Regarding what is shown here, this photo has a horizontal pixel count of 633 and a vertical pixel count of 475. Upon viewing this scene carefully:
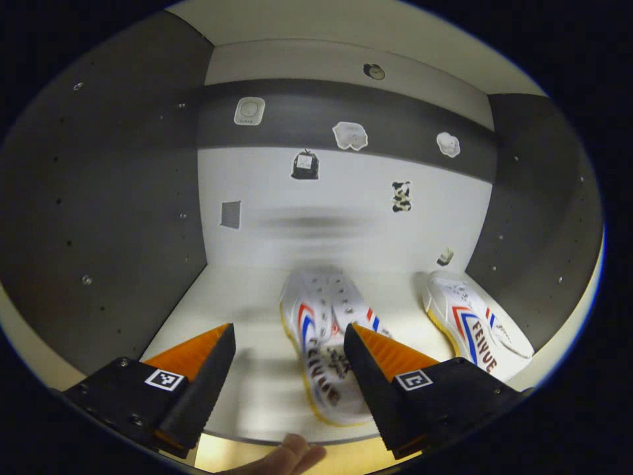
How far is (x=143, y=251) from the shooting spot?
0.144 metres

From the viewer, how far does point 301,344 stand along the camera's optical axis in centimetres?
15.4

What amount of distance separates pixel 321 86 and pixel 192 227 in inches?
12.33

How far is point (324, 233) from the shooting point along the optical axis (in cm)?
34.1

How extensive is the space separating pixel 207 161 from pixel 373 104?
0.276 meters

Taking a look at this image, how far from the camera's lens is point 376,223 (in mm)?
346

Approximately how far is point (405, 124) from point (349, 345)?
0.352 metres

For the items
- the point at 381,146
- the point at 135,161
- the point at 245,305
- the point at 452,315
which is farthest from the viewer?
the point at 381,146

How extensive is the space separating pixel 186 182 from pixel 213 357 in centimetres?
23.5

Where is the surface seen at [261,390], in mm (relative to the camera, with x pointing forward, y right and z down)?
(129, -41, 147)

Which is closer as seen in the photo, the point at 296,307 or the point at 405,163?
the point at 296,307

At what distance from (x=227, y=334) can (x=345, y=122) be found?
333 mm

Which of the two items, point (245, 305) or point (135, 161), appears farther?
point (245, 305)

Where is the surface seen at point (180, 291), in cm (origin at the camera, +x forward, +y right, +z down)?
(21.8, -17.0, 7.9)

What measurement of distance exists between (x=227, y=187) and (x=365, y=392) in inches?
12.27

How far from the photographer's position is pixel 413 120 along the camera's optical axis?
0.273 m

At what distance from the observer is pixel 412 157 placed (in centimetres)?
30.1

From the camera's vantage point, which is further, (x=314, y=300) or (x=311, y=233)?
(x=311, y=233)

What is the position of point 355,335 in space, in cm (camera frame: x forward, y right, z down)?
(13.1, 2.9, 7.7)

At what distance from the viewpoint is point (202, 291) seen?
0.816ft

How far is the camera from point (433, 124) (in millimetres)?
274

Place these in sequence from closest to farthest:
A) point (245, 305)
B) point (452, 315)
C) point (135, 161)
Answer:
point (135, 161) < point (452, 315) < point (245, 305)

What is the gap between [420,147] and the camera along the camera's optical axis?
294mm
